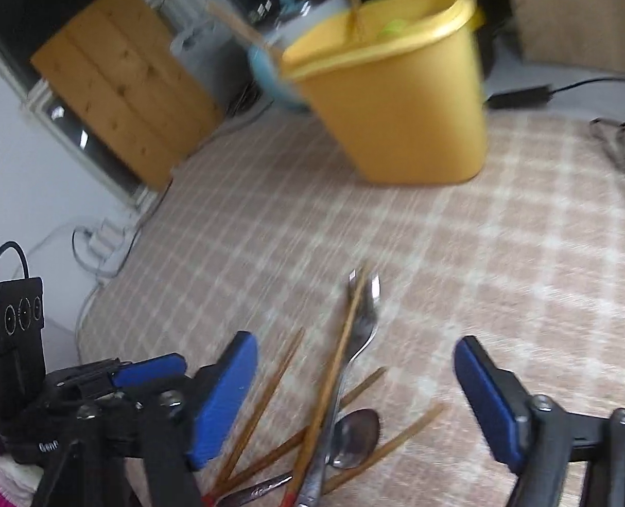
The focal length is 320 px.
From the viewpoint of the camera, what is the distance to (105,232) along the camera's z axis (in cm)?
50.5

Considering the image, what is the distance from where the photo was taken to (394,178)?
259mm

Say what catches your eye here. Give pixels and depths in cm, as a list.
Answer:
- metal fork [361,330]: 21.0 cm
- metal spoon [356,435]: 16.8 cm
- yellow tub [400,98]: 17.8 cm

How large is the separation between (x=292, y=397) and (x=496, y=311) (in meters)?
0.151

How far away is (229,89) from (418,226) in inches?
24.69

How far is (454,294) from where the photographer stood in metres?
0.189

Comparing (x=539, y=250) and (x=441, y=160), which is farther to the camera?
(x=441, y=160)

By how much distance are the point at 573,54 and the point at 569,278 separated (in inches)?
11.80

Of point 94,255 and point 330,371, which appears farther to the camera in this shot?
point 94,255

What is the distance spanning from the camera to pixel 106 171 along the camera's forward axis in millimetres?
559

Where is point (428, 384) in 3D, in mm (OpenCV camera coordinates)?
(67, 79, 168)

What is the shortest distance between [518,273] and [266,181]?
310 millimetres

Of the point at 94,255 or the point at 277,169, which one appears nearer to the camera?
the point at 277,169

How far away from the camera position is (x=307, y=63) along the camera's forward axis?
17.9cm

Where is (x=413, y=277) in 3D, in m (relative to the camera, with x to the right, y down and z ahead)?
(0.070, 0.017, 0.213)

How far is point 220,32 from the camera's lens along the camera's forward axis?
59.2cm

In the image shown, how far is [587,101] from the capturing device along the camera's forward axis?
0.199 meters

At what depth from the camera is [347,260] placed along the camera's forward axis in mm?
254
